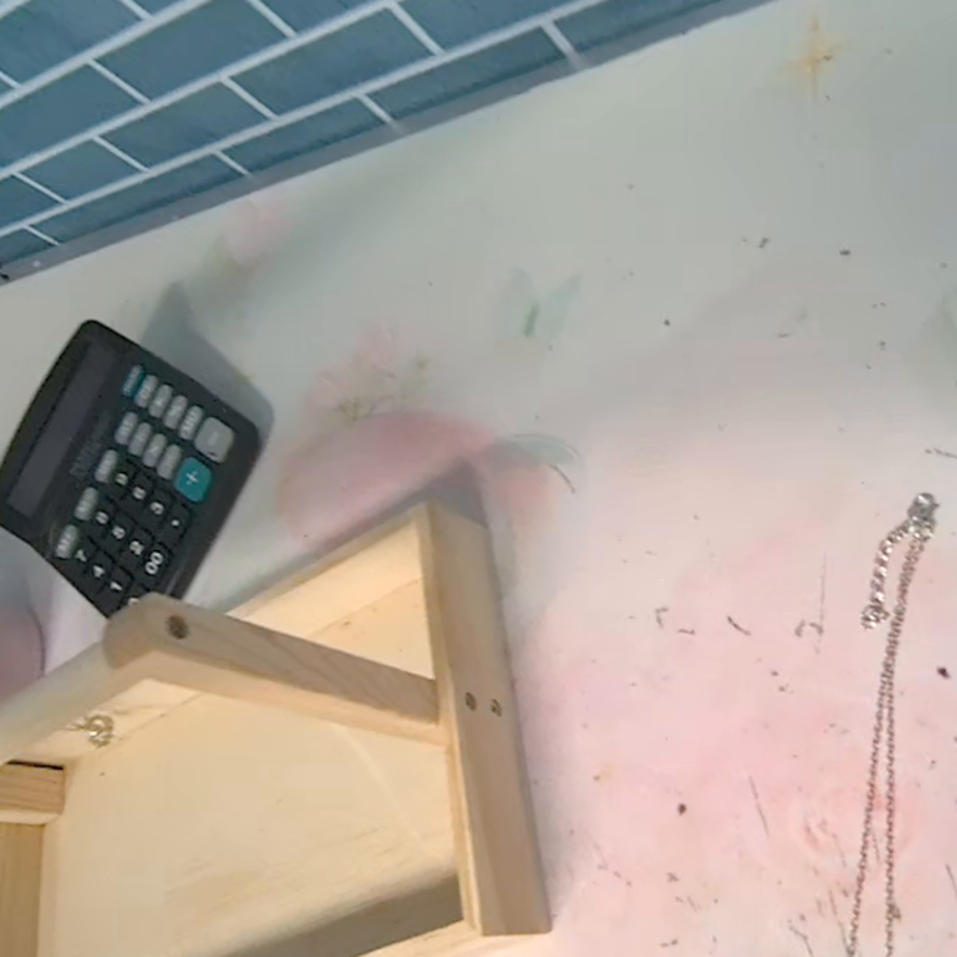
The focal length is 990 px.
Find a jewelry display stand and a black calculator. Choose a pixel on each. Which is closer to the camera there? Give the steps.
Jewelry display stand: at (239, 804), depth: about 44.3 cm
Black calculator: at (131, 459), depth: about 53.0 cm
Compare the depths: 44.3 < 53.0
Closer: jewelry display stand
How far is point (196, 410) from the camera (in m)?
0.514
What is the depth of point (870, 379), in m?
0.344
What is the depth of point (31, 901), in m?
0.492
